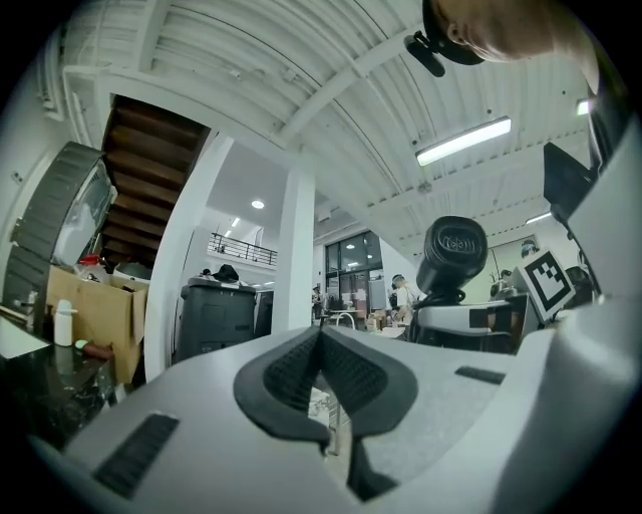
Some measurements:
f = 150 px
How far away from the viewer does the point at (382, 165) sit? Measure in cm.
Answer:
177.0 cm
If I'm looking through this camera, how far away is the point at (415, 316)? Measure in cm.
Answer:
15.0 cm
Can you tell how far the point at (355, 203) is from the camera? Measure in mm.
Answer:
2303 mm
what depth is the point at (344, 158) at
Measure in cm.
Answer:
171.3 cm
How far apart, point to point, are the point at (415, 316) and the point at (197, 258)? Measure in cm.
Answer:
244.7 cm
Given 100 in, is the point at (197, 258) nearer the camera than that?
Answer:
yes
